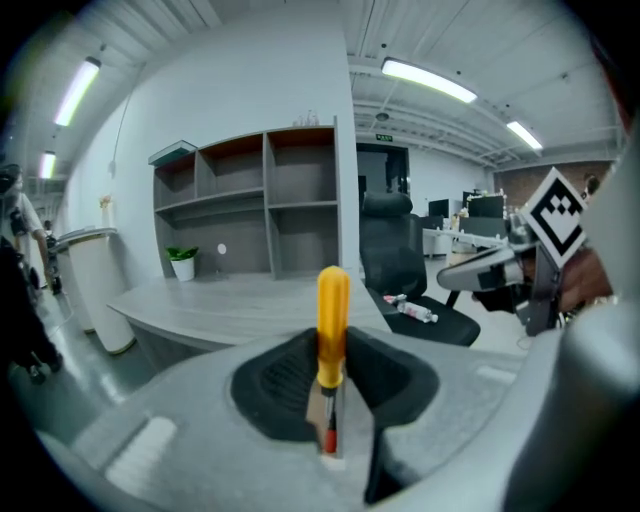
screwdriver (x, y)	(332, 319)
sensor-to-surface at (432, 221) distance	2.4 meters
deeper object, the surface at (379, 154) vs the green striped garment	Not in view
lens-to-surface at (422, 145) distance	2.4 meters
